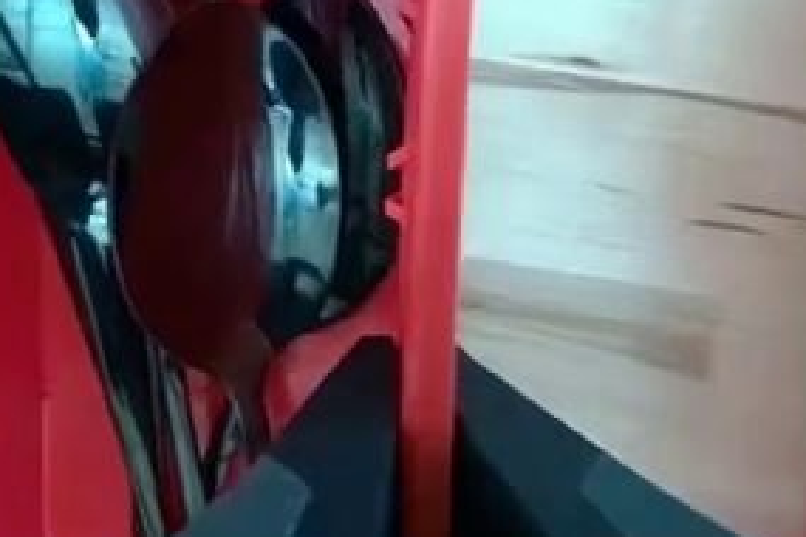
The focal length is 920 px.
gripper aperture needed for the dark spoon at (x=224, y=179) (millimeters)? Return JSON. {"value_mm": 35}
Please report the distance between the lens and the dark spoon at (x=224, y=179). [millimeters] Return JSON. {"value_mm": 142}
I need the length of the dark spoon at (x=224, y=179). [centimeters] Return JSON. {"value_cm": 6.1}
